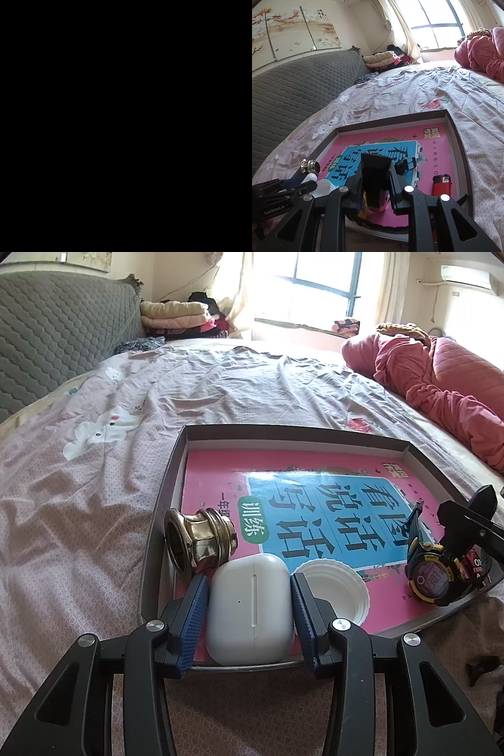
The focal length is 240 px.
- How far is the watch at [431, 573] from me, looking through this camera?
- about 12.1 centimetres
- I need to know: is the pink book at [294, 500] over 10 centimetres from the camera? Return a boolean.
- true
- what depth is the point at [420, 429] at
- about 44.8 centimetres
